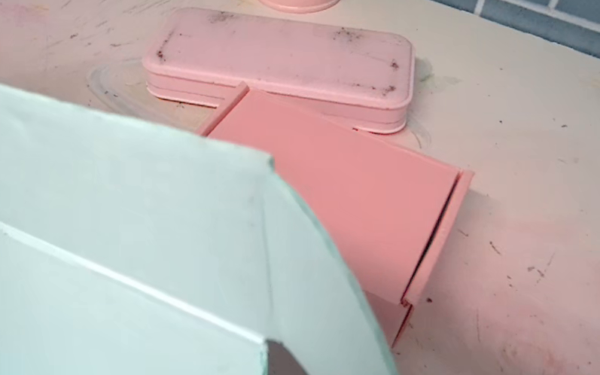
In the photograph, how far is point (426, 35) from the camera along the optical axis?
48.9 centimetres

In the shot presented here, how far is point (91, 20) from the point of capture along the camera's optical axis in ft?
1.560

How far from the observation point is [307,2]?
499 millimetres

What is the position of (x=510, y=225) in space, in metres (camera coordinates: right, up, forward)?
(0.133, -0.024, 0.340)

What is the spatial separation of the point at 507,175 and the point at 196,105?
0.231 meters

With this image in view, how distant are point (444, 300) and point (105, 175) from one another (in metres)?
0.241

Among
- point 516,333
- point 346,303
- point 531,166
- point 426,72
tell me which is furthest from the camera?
point 426,72

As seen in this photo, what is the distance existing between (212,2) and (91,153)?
1.468 ft

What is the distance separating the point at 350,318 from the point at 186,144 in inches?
1.51

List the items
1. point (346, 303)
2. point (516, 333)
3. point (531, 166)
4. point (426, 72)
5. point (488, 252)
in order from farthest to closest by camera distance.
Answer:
point (426, 72) > point (531, 166) > point (488, 252) > point (516, 333) > point (346, 303)

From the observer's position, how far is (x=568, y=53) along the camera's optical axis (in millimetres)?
482

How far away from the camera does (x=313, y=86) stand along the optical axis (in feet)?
1.229

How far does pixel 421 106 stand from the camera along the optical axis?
41.8 cm

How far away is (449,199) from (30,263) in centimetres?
22.8

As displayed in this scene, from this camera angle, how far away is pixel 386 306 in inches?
9.67

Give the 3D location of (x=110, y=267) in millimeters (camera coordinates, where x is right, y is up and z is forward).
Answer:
(-43, -17, 111)

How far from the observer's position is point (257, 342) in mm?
98

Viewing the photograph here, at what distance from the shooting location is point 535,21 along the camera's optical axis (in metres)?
0.530

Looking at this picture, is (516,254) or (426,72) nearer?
(516,254)

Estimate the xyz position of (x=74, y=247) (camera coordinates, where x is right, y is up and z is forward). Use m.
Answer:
(-0.053, -0.013, 0.114)

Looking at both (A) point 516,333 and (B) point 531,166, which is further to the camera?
(B) point 531,166

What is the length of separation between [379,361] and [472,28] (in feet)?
1.531
